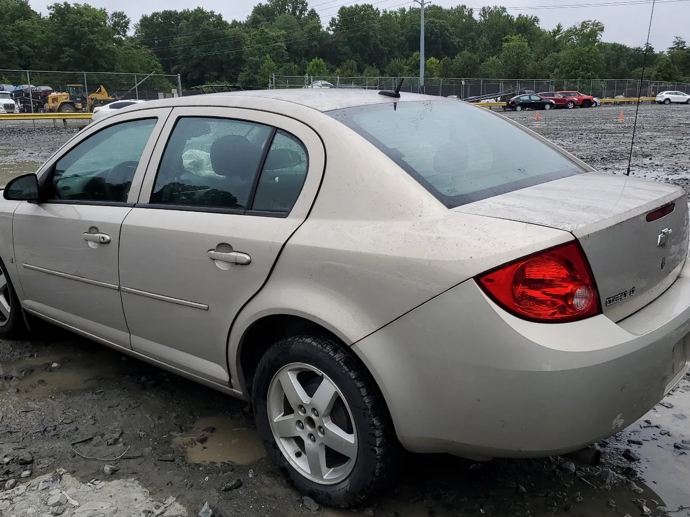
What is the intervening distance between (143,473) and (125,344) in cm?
78

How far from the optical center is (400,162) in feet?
8.48

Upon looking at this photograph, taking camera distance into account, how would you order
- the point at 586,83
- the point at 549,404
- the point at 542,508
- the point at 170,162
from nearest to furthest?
1. the point at 549,404
2. the point at 542,508
3. the point at 170,162
4. the point at 586,83

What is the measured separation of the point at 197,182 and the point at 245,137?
330mm

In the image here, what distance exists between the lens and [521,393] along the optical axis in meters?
2.11

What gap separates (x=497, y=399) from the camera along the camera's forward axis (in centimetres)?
215

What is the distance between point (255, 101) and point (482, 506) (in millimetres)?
2048

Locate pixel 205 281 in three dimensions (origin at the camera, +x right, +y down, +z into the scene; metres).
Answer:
(-0.62, 0.10, 2.90)

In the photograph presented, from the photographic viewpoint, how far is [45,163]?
13.5ft

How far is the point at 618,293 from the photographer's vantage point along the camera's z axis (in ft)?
7.61

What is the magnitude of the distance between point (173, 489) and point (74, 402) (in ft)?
3.88

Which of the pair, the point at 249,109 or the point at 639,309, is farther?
the point at 249,109

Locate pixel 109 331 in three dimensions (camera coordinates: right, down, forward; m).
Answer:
(-1.30, 0.40, 3.60)

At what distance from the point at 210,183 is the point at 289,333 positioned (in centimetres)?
84

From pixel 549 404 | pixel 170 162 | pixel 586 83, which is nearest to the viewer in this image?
pixel 549 404

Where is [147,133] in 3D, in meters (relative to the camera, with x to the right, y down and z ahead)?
(-1.03, -0.66, 3.46)

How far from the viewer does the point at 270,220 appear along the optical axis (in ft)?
8.94

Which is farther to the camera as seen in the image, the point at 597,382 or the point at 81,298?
the point at 81,298

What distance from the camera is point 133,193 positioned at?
337 cm

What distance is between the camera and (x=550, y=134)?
22233mm

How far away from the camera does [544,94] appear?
1946 inches

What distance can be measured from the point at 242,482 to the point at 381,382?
3.23 ft

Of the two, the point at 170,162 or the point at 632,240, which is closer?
the point at 632,240
